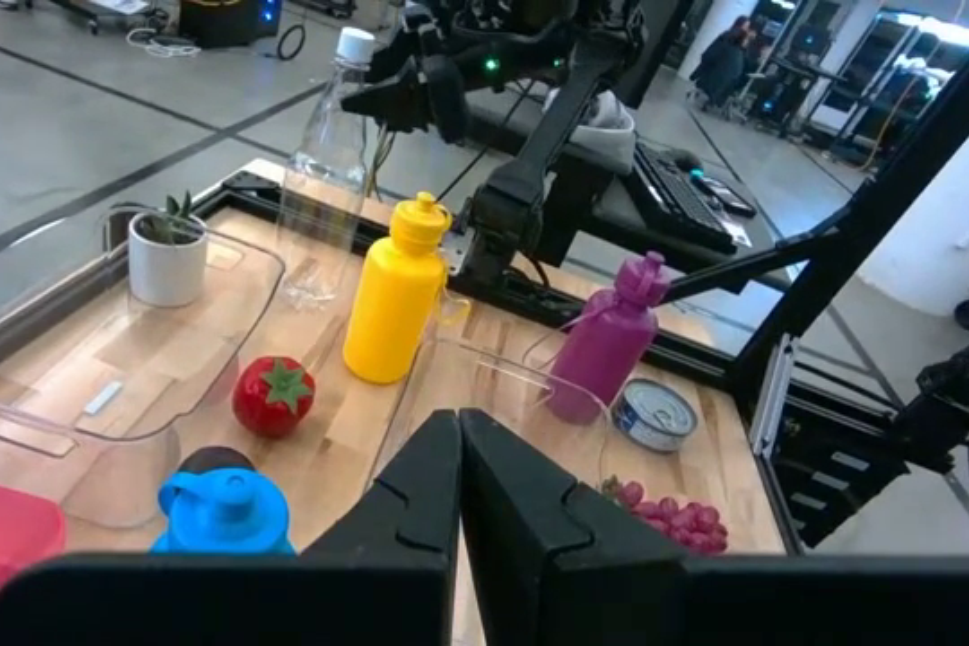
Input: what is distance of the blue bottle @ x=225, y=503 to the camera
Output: 22.1 centimeters
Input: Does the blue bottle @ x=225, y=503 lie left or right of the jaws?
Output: left
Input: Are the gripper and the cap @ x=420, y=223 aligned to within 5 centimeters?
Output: yep
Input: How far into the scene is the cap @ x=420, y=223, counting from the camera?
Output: 50.1 centimeters
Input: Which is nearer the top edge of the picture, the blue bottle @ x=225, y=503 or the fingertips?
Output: the fingertips
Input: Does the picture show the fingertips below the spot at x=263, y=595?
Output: nope
